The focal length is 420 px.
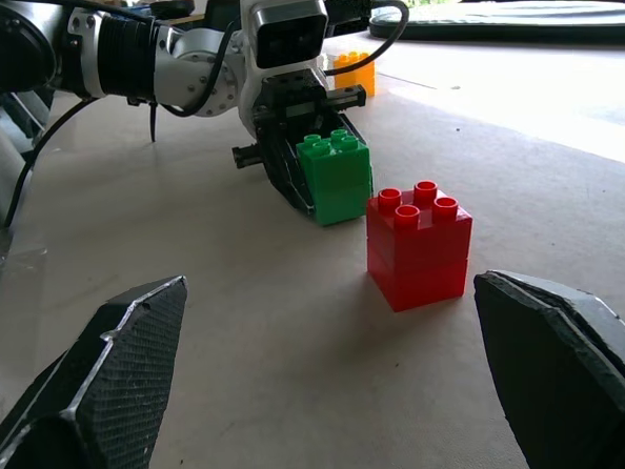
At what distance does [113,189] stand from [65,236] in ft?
0.199

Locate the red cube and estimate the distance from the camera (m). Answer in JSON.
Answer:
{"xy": [419, 247], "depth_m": 0.159}

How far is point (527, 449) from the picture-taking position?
7.7cm

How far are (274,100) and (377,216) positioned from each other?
132 mm

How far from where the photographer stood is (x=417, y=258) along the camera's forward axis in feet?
0.528

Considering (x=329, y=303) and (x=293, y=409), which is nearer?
(x=293, y=409)

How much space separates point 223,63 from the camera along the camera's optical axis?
31.0cm

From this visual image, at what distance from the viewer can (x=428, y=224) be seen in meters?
0.157

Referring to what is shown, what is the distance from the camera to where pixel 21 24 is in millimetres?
252

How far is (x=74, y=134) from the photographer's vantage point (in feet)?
1.407

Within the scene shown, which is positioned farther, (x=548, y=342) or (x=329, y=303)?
(x=329, y=303)

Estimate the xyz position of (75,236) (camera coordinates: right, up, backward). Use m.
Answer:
(-0.148, -0.001, -0.251)

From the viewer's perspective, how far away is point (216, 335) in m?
0.169

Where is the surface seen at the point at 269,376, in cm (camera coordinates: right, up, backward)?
(-1.6, -5.2, -15.1)

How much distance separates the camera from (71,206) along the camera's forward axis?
0.938 ft

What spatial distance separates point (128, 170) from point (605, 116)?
0.372 metres

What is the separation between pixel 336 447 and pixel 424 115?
30.4cm
